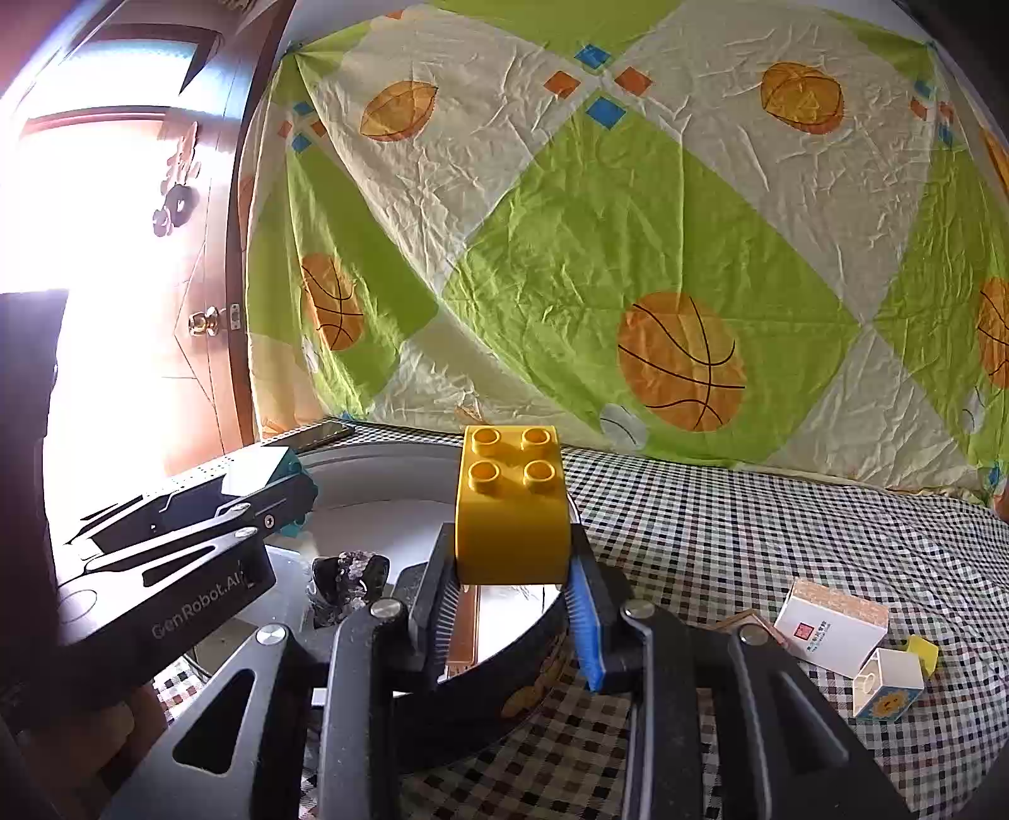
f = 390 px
[request] Width across the yellow studded brick at (511, 504), please.
[reply] 0.032m
